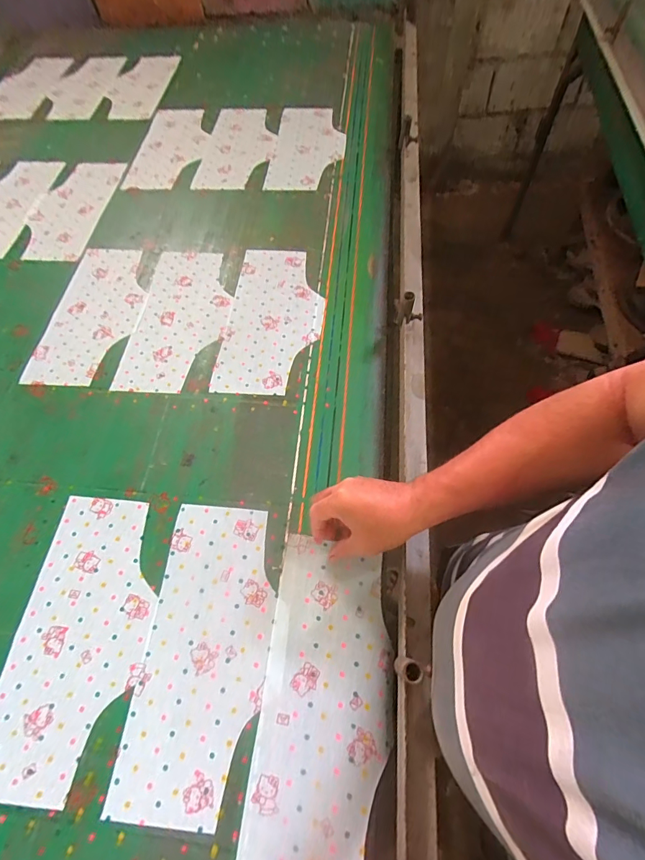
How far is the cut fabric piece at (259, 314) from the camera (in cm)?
71.7
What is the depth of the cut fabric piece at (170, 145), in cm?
98.7
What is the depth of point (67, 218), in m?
0.888
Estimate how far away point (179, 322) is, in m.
0.729
